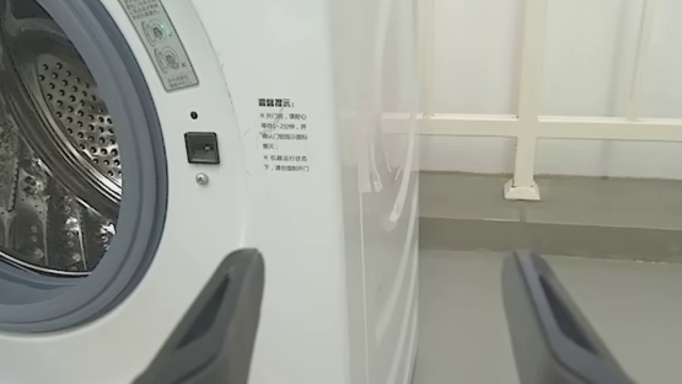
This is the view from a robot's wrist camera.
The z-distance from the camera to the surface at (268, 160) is 38.2 centimeters.
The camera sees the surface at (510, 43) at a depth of 126.5 centimeters.
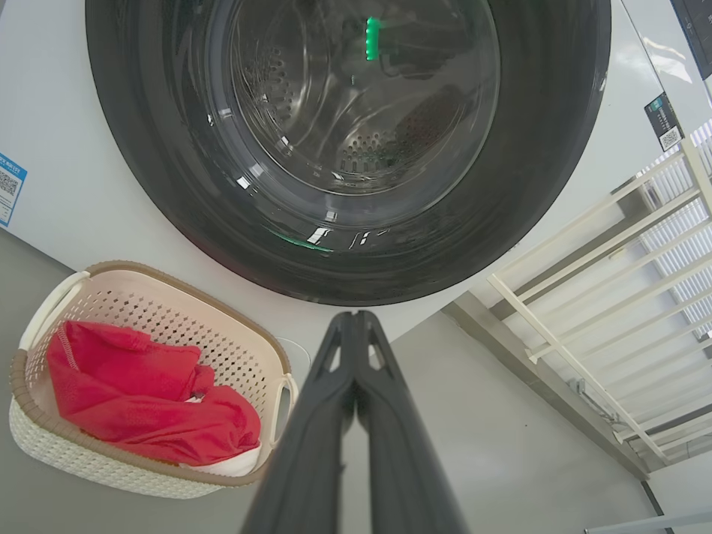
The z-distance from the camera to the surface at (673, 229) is 150.6 centimeters.
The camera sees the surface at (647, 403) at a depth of 206.4 centimeters.
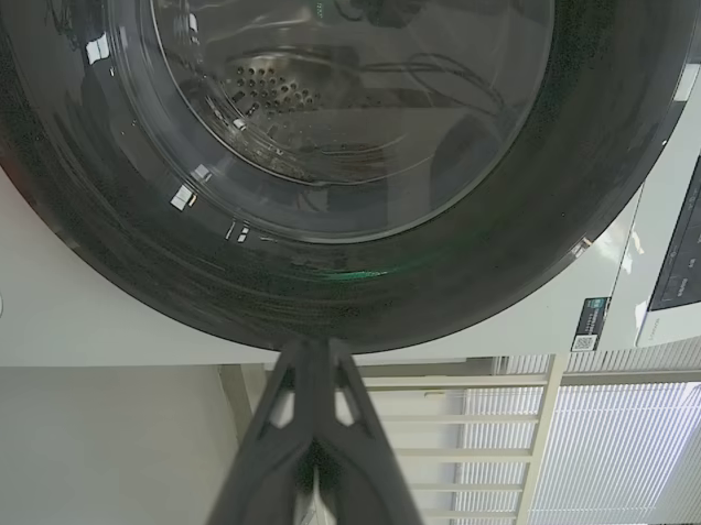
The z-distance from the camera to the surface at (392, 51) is 41.6 centimeters.
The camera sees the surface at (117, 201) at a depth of 41.0 centimeters.
